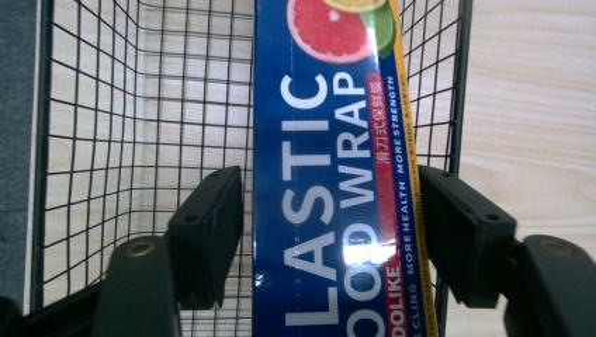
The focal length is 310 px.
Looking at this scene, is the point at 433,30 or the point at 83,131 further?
the point at 433,30

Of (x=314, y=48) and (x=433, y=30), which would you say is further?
(x=433, y=30)

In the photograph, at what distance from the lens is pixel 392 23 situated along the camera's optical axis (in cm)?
8.7

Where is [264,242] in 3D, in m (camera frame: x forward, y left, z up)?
(0.070, 0.007, -0.017)

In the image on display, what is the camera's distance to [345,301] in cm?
6.7

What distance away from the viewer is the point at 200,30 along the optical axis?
0.566ft

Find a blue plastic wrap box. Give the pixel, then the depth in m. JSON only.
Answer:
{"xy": [331, 174], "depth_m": 0.075}

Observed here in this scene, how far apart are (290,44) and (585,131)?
239mm

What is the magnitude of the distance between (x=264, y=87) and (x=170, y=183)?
0.121 metres

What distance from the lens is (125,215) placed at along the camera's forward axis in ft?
0.565

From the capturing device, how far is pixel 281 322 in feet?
0.216

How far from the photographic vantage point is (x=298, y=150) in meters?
0.076

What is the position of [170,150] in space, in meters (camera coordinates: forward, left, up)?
(0.175, 0.073, 0.010)

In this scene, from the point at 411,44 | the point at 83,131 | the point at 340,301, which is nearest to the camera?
the point at 340,301

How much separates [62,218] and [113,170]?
0.039 m

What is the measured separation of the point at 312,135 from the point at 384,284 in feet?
0.128

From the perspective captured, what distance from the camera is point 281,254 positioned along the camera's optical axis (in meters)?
0.070

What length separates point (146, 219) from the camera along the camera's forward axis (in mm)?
175
